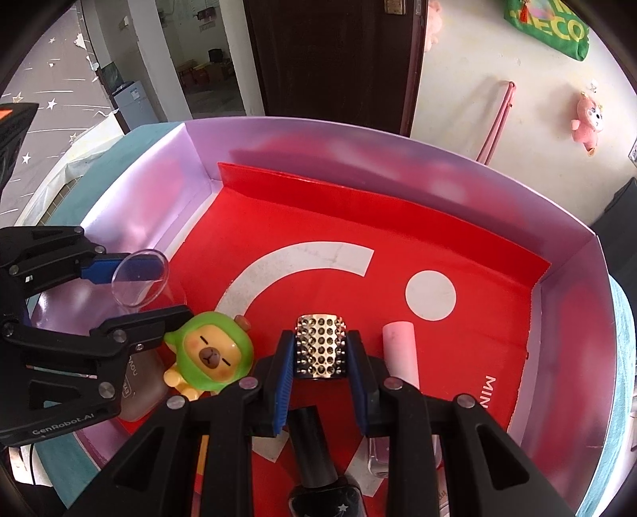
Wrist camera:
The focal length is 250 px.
Please verify whether the lens is less than 5 in from the studded gold cap at (321,345). (yes/no)
Answer:
yes
In this picture, how far from the camera is the surface at (226,406)?
Answer:
2.5 in
How far does the surface at (131,245) lie from the point of view of this shot?
Answer:
5.8 in
How much farther away does the surface at (369,98) sit than the surface at (434,184)?
Answer:
20.4 in
